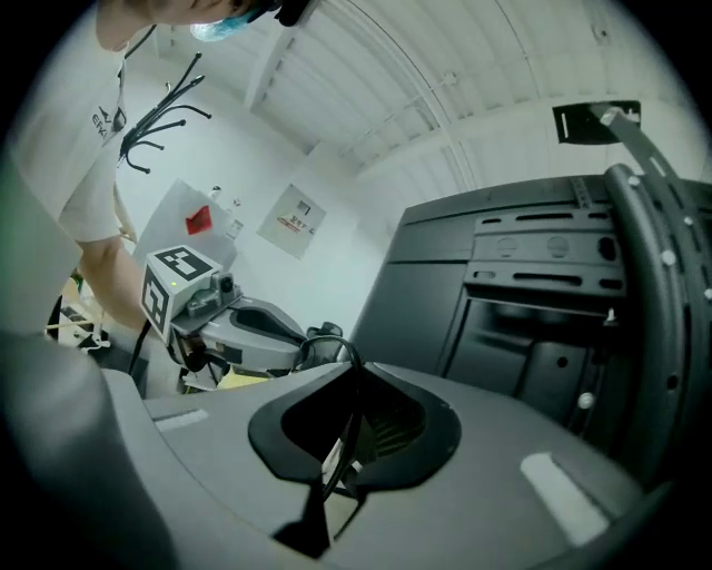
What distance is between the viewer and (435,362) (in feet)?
0.853

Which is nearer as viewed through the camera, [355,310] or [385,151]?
[385,151]

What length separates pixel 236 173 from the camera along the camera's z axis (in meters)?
1.144

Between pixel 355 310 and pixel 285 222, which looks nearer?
pixel 285 222

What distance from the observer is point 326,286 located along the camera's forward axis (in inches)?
68.74

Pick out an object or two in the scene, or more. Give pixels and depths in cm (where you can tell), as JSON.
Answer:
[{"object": "screen", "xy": [502, 291], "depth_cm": 17.1}, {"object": "thin cable", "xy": [356, 359]}]

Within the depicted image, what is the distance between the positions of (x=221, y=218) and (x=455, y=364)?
1.262 m

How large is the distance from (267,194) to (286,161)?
498mm

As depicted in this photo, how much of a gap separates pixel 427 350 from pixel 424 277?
0.155 metres

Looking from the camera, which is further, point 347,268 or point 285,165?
point 347,268

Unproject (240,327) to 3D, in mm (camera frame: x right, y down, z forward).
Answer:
(-118, 44, 143)

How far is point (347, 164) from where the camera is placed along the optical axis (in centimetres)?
175.6

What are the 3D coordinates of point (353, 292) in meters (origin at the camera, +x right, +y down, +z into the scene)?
(-0.088, 0.115, 2.120)

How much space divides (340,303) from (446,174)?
1.818 metres

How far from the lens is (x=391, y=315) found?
1.251ft

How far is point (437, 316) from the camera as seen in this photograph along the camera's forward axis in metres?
0.297

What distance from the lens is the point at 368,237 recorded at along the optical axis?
2.315 metres

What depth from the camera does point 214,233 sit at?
0.798 meters
